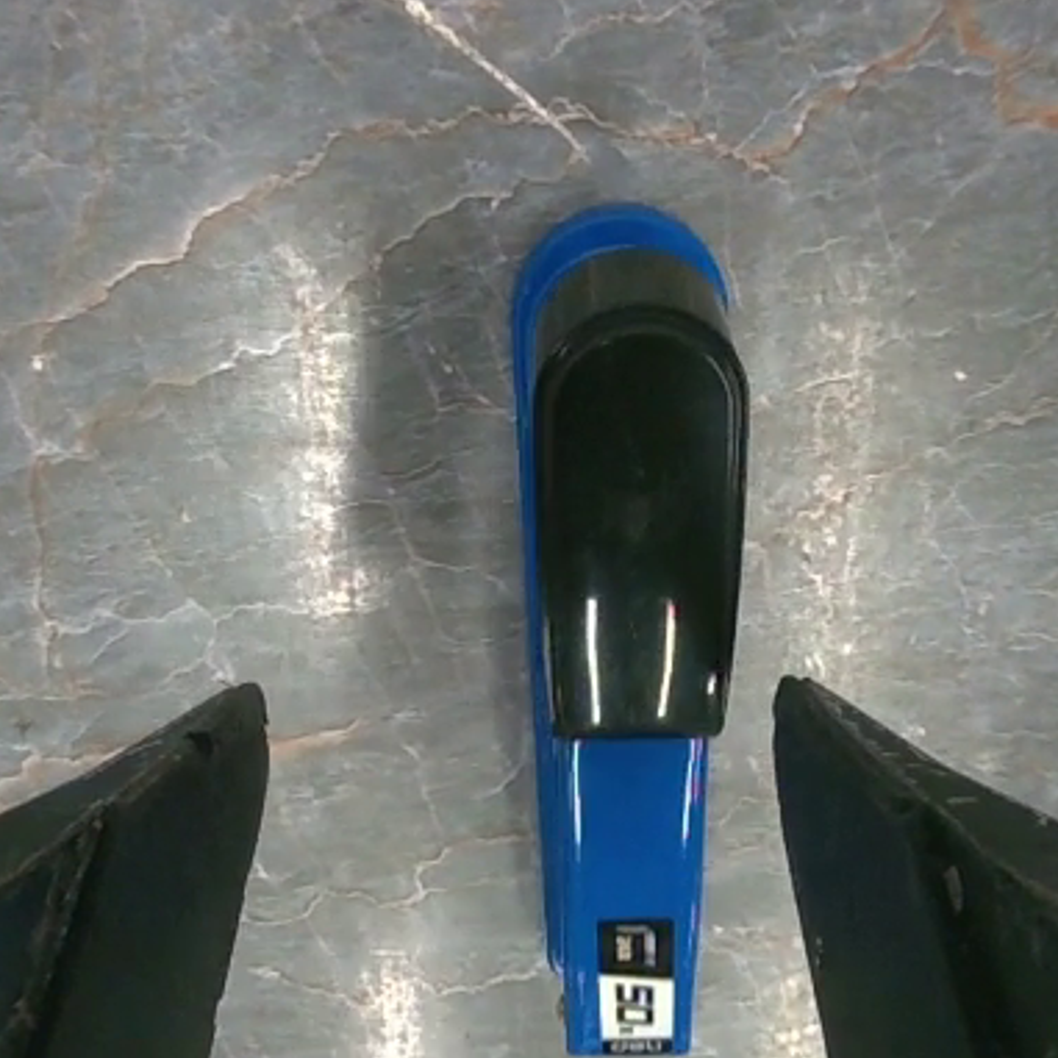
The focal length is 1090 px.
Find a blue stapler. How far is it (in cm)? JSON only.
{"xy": [628, 370], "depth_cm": 13.1}
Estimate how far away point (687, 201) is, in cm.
18.2
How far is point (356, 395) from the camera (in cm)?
19.5
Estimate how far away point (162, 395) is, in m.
0.195
